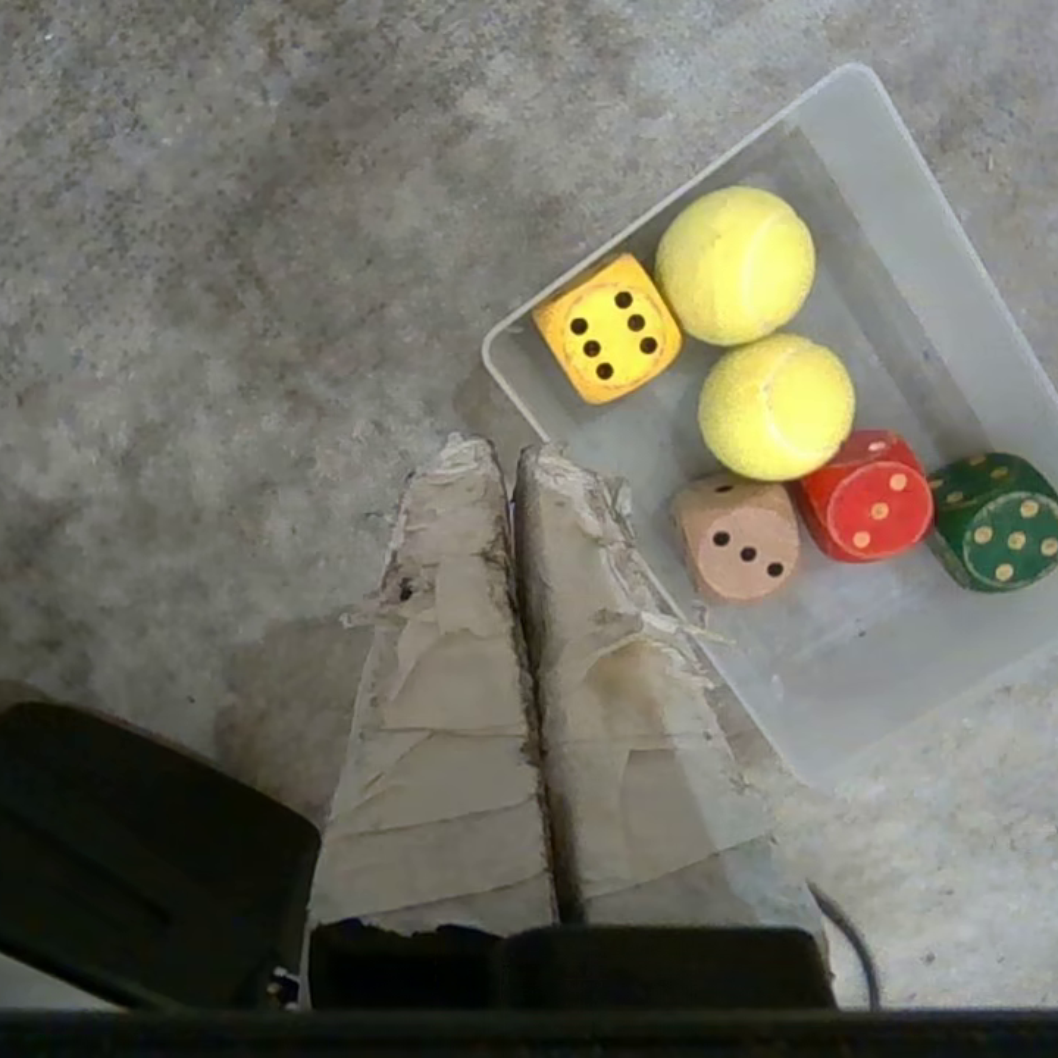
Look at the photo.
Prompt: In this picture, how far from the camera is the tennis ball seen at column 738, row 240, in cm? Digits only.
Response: 36.6

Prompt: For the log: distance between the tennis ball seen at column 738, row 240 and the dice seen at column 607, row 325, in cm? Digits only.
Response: 6.0

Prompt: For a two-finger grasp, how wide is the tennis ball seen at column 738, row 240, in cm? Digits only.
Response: 5.8

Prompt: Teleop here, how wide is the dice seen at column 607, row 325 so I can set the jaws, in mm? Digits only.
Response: 48

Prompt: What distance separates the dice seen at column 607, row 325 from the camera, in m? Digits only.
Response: 0.391

